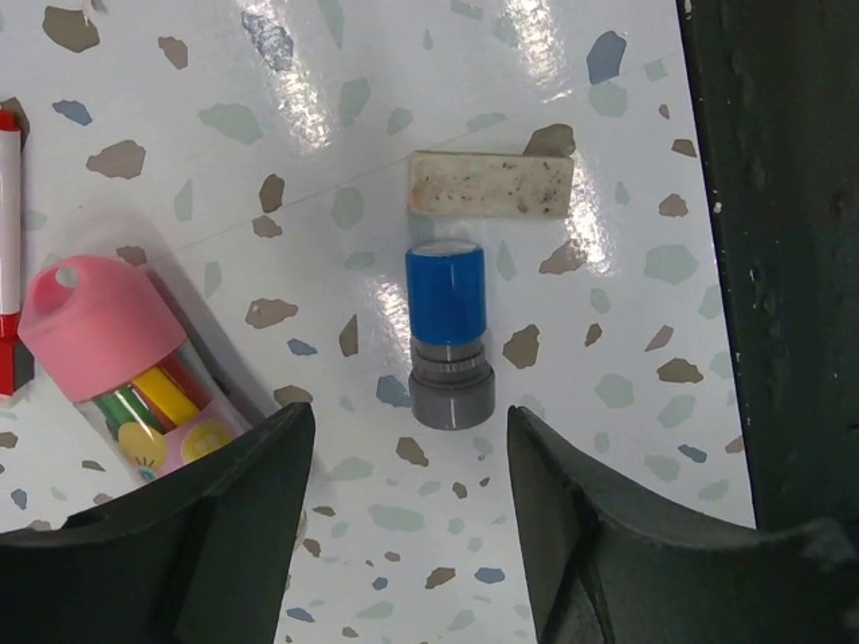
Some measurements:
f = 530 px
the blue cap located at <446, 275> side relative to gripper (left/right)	right
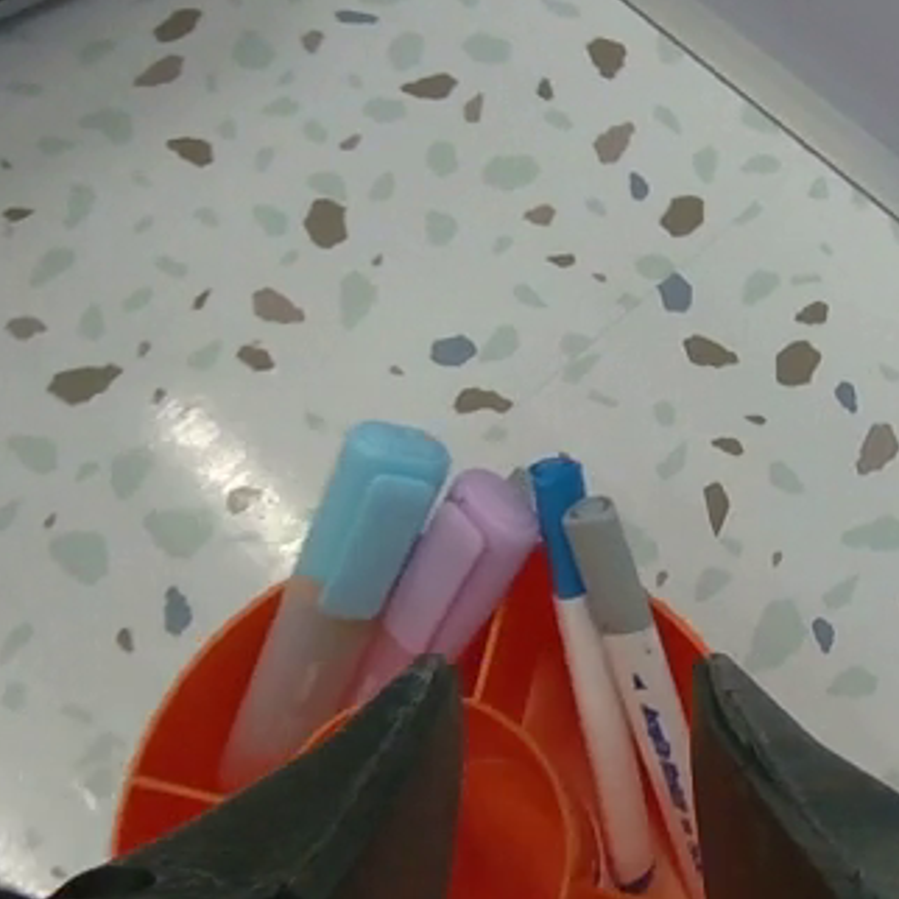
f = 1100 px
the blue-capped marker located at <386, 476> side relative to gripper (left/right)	left
